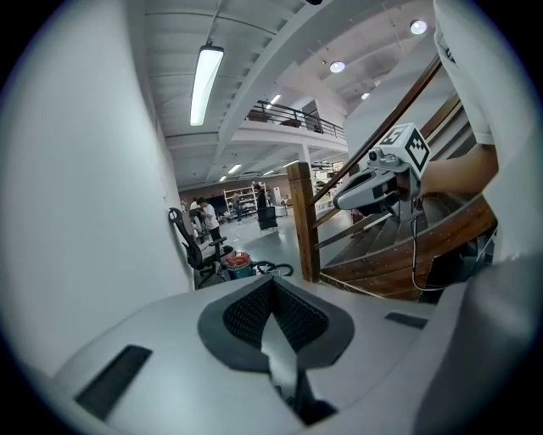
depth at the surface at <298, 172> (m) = 1.10
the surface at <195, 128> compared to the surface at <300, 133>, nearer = surface at <195, 128>
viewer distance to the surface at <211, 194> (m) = 5.44
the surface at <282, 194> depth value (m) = 5.49
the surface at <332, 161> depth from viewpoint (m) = 5.18
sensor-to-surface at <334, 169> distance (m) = 4.76
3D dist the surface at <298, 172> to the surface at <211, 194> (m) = 5.26
